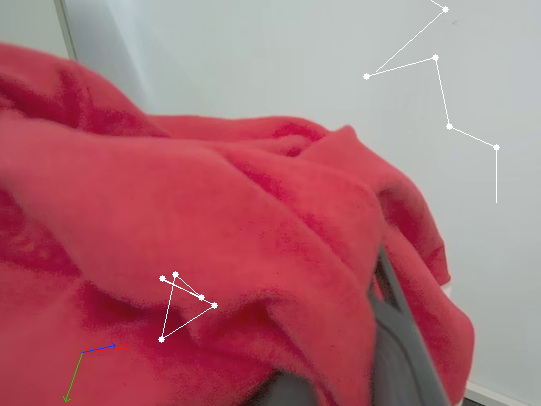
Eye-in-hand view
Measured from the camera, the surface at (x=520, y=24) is 38 centimeters away.
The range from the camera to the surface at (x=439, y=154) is 50 centimeters.
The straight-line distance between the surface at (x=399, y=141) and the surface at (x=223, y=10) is 39 centimeters.
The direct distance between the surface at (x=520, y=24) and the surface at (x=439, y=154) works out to 18 centimeters.
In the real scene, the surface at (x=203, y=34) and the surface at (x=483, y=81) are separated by 52 centimeters, point to point.
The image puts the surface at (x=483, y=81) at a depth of 43 centimeters.
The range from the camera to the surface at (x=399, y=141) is 54 centimeters.
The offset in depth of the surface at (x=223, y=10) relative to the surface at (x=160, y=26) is -14 centimeters.
